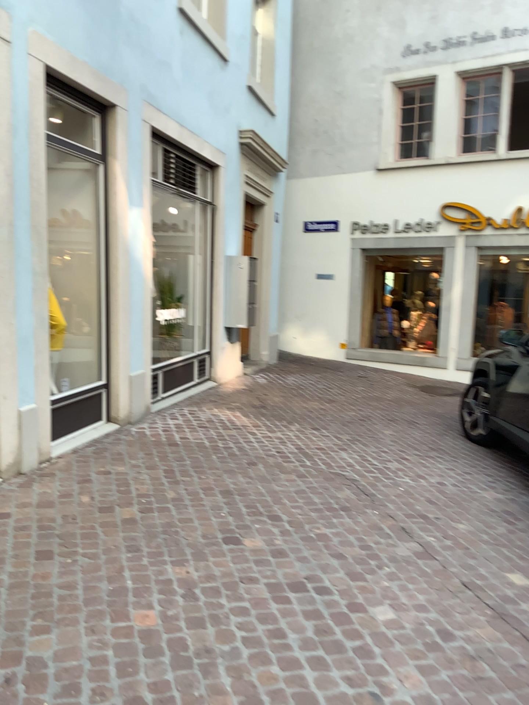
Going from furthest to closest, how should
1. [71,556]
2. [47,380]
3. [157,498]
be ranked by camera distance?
[47,380], [157,498], [71,556]

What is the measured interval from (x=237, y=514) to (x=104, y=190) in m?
2.91

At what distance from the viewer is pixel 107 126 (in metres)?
4.72

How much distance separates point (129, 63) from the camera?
479 centimetres

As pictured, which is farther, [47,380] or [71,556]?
[47,380]

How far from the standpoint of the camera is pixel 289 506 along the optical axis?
3629 mm

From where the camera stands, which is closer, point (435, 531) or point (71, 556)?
point (71, 556)

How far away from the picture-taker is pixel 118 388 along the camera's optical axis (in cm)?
495

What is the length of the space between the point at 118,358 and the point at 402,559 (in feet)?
9.45

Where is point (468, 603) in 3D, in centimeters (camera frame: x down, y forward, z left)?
(118, 272, -95)

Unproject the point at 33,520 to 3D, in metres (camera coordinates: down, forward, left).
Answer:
(0.90, 3.11, 1.24)

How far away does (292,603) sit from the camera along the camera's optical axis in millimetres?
2545

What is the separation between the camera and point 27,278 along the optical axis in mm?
3697

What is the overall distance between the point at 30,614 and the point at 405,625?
60.2 inches

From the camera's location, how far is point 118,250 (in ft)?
15.9

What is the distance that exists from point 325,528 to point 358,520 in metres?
0.29

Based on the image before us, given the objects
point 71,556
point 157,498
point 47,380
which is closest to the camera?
point 71,556

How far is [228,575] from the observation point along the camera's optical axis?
2.71 metres

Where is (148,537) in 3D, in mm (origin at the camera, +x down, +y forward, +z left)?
(961, 3008, 601)

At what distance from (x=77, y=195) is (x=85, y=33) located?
1147 millimetres

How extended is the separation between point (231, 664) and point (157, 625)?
13.7 inches

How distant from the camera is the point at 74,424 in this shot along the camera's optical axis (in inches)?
175
